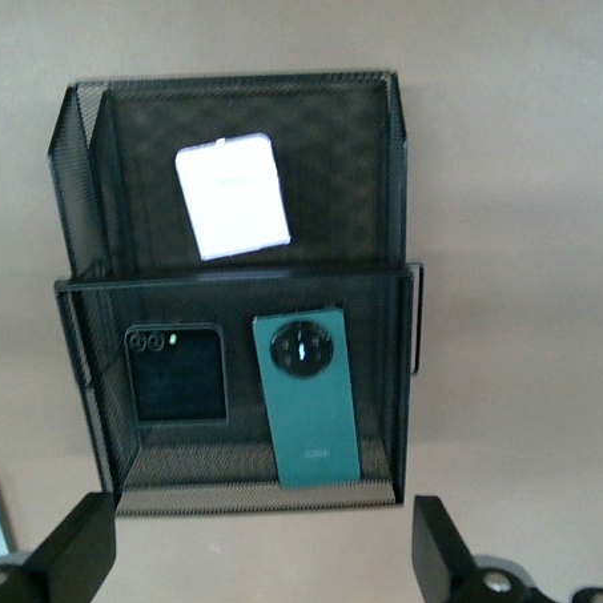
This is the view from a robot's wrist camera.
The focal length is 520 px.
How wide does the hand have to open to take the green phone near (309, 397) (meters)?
approximately 0.066m
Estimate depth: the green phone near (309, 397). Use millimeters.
approximately 393mm
